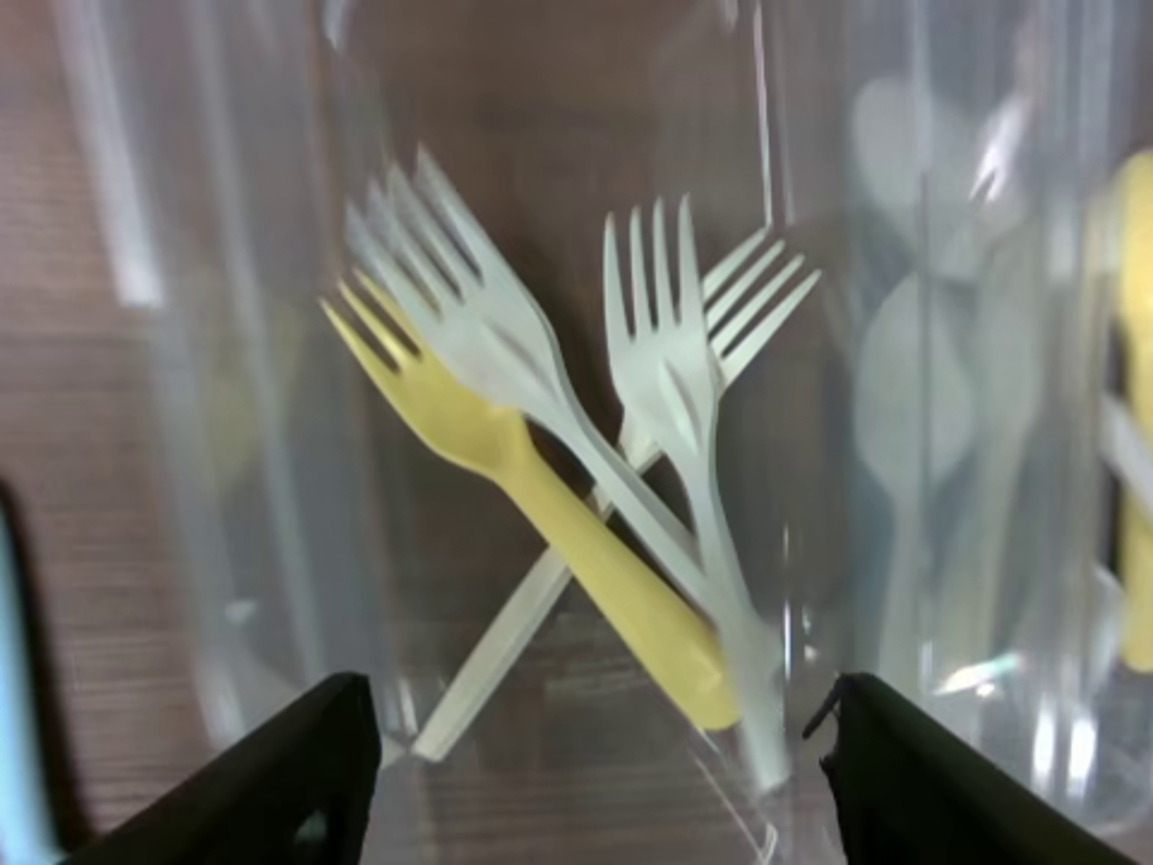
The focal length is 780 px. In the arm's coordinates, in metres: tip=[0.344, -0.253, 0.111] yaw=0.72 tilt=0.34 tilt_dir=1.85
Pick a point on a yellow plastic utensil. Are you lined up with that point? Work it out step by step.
Yellow plastic utensil: pixel (474, 431)
Where the gripper would land: (544, 496)
Error right in the picture: about -0.017 m
Error up in the picture: about 0.018 m
Picture right, in the arm's axes = (cos(yaw), sin(yaw)) = (cos(0.72), sin(0.72)) = (0.752, 0.659)
Picture up, in the arm's axes = (-sin(yaw), cos(yaw)) = (-0.659, 0.752)
Move = error right * picture right + error up * picture up = -0.017 * (0.752, 0.659) + 0.018 * (-0.659, 0.752) = (-0.025, 0.002) m
New position = tip + move = (0.344, -0.253) + (-0.025, 0.002) = (0.319, -0.251) m
Length of the move = sqrt((-0.025)^2 + 0.002^2) = 0.025 m
Lined up (within 0.02 m)? 0.025 >= 0.02, so no
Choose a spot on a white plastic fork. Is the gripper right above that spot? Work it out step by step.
White plastic fork: pixel (661, 349)
Where the gripper would land: (544, 496)
Error right in the picture: about 0.031 m
Error up in the picture: about 0.039 m
Picture right, in the arm's axes = (cos(yaw), sin(yaw)) = (cos(0.72), sin(0.72)) = (0.752, 0.659)
Picture up, in the arm's axes = (-sin(yaw), cos(yaw)) = (-0.659, 0.752)
Move = error right * picture right + error up * picture up = 0.031 * (0.752, 0.659) + 0.039 * (-0.659, 0.752) = (-0.002, 0.050) m
New position = tip + move = (0.344, -0.253) + (-0.002, 0.050) = (0.342, -0.203) m
Length of the move = sqrt((-0.002)^2 + 0.050^2) = 0.050 m
Lined up (within 0.02 m)? 0.050 >= 0.02, so no
